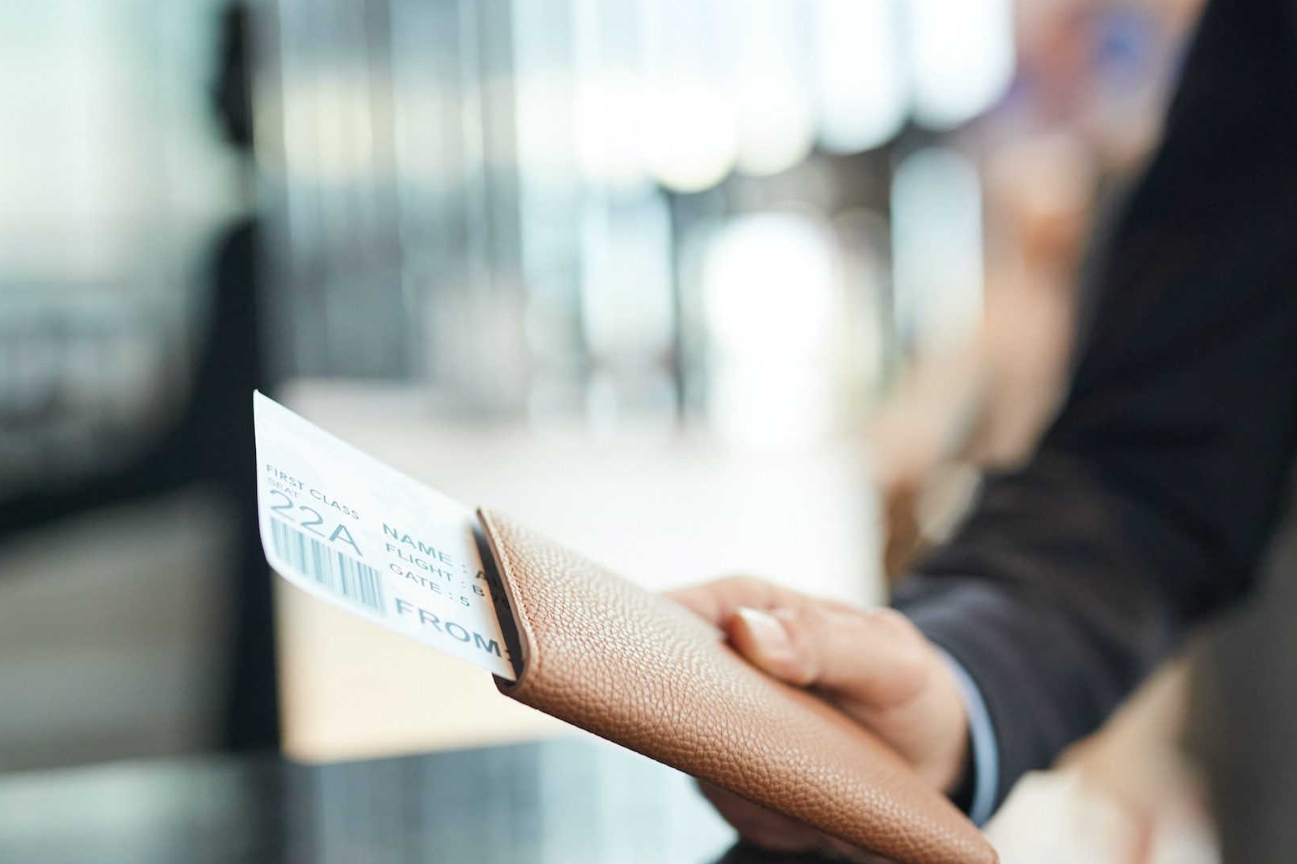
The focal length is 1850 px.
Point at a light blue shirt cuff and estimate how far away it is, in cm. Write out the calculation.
Position in the image: (978, 742)
Opposite edges: (942, 648), (988, 820)
Apparent span = √((988 - 942)² + (820 - 648)²) = 178 px
Actual span ≈ 5.0 cm
Distance = focal length · actual span / apparent span = 1850 · 5.0 / 178 = 52.0 cm
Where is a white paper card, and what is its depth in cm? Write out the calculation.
Position in the image: (374, 539)
Opposite edges: (254, 426), (514, 678)
Apparent span = √((514 - 254)² + (678 - 426)²) = 362 px
Actual span ≈ 7.9 cm
Distance = focal length · actual span / apparent span = 1850 · 7.9 / 362 = 40.4 cm
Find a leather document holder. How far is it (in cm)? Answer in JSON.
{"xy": [713, 711], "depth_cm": 41.9}
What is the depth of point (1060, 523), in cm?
63.0
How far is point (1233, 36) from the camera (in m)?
0.714
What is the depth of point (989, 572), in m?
0.604
